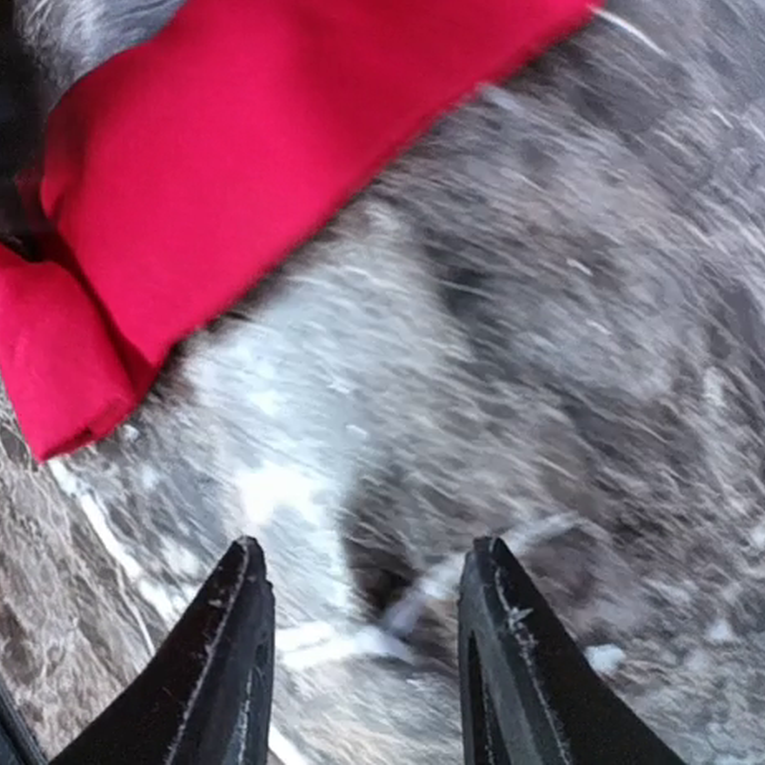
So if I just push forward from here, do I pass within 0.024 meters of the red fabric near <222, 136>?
No.
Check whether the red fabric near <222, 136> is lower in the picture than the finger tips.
No.
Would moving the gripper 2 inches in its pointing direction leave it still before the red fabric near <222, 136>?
Yes.
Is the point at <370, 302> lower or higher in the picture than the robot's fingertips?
Higher.
